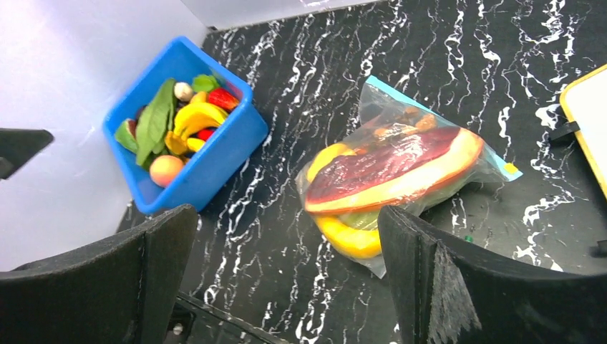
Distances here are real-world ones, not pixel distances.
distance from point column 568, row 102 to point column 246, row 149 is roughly 21 in
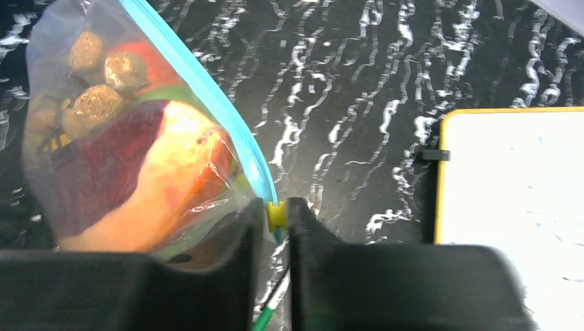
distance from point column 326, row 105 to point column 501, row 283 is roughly 14 in
